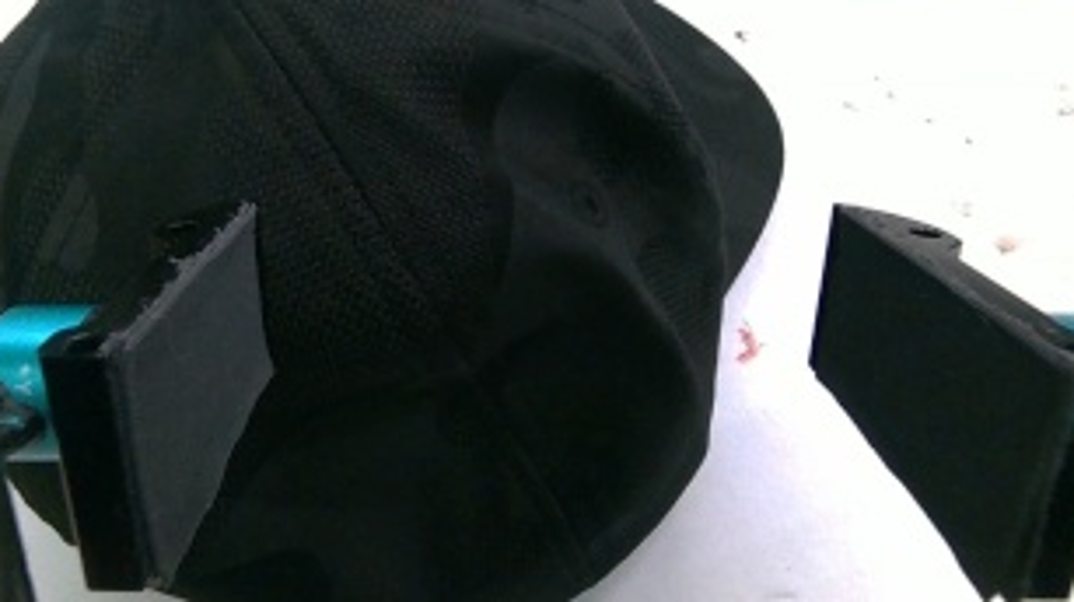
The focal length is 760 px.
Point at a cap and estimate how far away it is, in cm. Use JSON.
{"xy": [341, 50], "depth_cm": 12.1}
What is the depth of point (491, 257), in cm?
12.3
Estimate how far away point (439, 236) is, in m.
0.121
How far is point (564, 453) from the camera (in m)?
0.145
